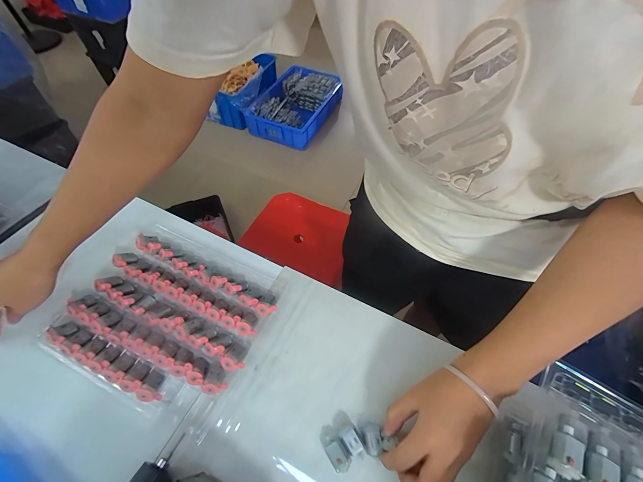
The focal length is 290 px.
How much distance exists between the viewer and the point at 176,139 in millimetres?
285

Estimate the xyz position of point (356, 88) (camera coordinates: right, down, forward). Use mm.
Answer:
(28, -119, 230)

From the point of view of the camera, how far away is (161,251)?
0.42 metres

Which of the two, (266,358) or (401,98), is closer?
(401,98)

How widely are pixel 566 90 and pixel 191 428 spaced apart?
423mm

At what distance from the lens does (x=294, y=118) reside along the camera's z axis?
1917 mm

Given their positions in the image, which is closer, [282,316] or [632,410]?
[632,410]

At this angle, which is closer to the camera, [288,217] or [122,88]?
[122,88]

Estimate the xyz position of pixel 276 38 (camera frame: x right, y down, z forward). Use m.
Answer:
(-0.040, -0.180, 0.261)

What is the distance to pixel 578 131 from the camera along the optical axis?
163 mm

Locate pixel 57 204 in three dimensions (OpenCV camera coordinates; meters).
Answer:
(-0.271, -0.038, 0.301)

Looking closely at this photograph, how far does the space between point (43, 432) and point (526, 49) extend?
541 millimetres

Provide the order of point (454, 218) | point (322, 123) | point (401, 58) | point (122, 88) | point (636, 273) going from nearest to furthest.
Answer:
point (401, 58) → point (636, 273) → point (122, 88) → point (454, 218) → point (322, 123)

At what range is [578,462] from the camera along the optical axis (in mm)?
212

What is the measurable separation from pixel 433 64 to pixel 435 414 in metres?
0.28

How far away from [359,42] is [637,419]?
365mm

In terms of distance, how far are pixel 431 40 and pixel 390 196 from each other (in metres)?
0.23

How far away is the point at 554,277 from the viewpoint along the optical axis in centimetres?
26.4

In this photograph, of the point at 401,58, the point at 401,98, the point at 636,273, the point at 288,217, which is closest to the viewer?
the point at 401,58

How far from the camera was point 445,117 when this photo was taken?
194 millimetres

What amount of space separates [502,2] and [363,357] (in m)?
0.35

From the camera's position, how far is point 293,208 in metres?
0.91

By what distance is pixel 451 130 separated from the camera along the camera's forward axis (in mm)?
199
